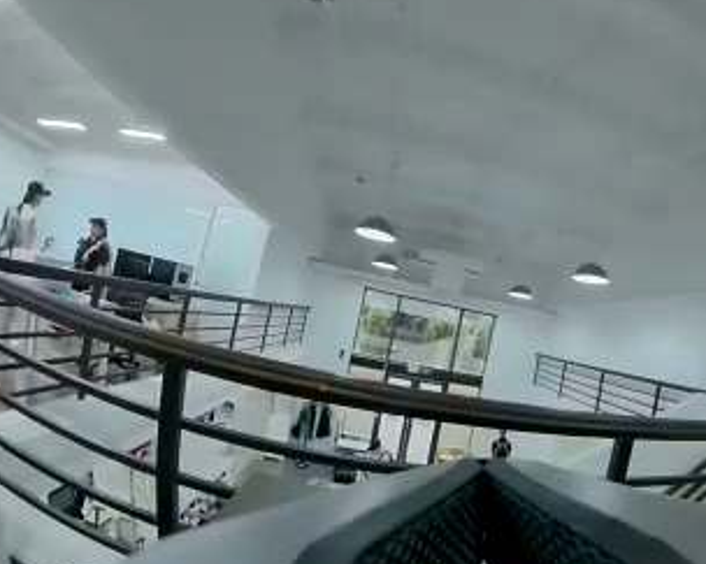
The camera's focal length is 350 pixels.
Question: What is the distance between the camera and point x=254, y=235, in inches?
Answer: 222.3

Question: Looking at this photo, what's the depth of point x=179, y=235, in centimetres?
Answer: 559.6

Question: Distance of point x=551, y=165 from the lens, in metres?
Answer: 3.985

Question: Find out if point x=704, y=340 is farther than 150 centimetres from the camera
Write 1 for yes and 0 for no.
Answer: 1

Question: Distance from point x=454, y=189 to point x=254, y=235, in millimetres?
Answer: 3225

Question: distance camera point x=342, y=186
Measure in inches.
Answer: 245.7

